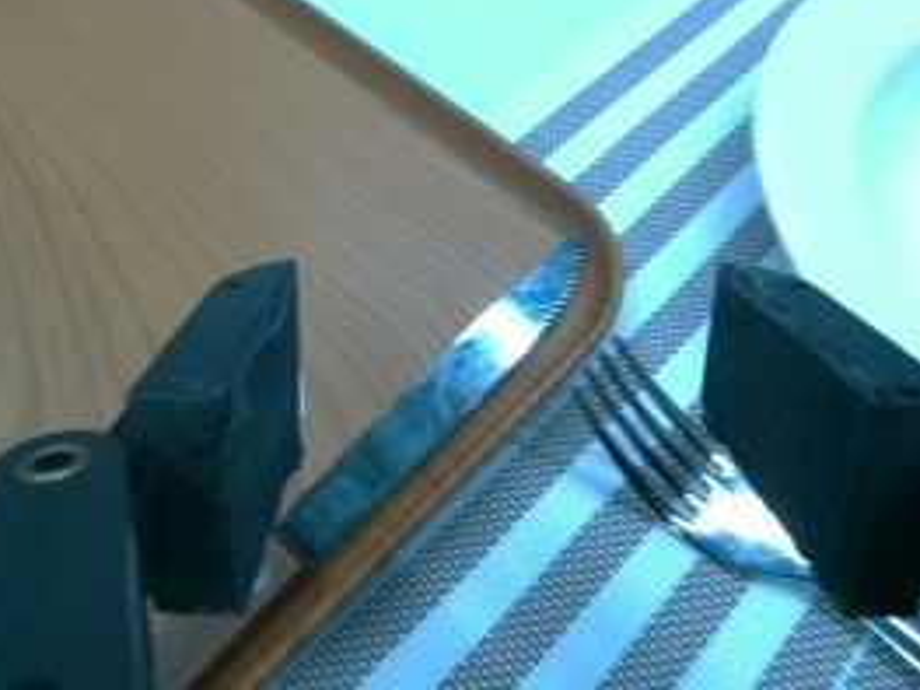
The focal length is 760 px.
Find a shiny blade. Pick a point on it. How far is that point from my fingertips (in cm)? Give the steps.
Where the fingertips would meet: pixel (499, 313), depth ~ 11.2 cm
Shiny blade: pixel (442, 397), depth ~ 18.1 cm
Forward = object depth - fingertip depth = 18.1 - 11.2 = 6.9 cm
Right of the fingertips ~ -0.8 cm
Down from the fingertips ~ 2.4 cm
Distance = sqrt(forward**2 + right**2 + down**2) = sqrt(6.9**2 + (-0.8)**2 + 2.4**2) = 7.3 cm
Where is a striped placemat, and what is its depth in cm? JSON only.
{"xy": [547, 593], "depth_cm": 16.3}
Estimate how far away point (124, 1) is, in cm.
27.3
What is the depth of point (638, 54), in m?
0.261
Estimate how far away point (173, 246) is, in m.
0.211
